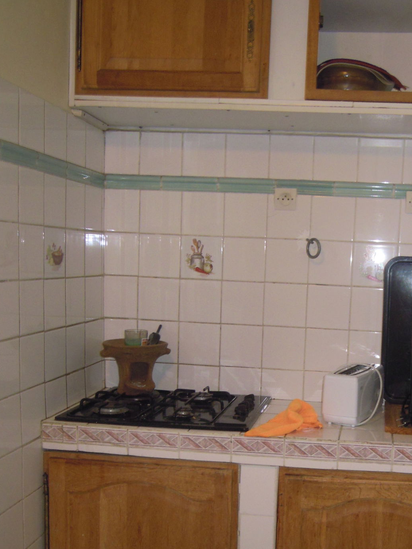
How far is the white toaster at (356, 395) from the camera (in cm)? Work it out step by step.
Endpoints: (352, 364), (352, 426)
Actual size ≈ 20.1 cm
Size in pixels = 426 - 364 = 62 px
Focal length ≈ 690 px
Distance = focal length · actual size / size in pixels = 690 · 20.1 / 62 = 223.7 cm
